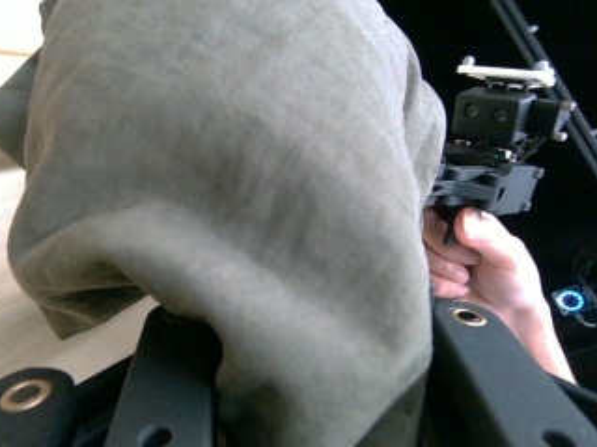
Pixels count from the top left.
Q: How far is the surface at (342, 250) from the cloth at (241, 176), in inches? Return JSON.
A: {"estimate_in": 0.8}
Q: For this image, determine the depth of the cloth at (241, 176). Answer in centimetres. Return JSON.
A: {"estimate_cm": 6.5}
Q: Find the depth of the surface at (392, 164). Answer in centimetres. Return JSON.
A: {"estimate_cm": 7.1}
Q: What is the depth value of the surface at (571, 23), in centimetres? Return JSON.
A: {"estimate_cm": 105.8}
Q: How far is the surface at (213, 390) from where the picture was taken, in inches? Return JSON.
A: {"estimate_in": 2.3}
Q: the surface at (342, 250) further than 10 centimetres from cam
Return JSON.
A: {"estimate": false}
